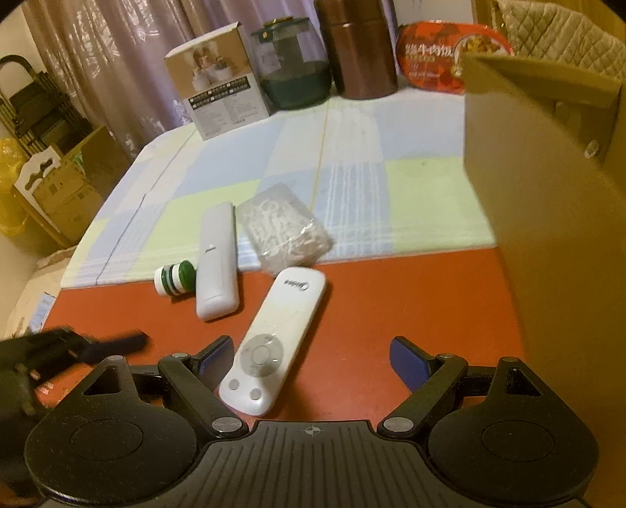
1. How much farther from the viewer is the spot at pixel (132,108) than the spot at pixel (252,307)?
About 981mm
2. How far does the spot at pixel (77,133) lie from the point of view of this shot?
About 1202mm
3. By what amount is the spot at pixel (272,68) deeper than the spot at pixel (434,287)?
About 186mm
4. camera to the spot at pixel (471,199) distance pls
About 239mm
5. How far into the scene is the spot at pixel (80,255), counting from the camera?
About 376mm
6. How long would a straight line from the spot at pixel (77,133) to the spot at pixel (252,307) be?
About 1892mm
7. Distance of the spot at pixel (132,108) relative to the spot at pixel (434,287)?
About 1739mm
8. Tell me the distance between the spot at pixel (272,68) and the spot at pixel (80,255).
About 440mm
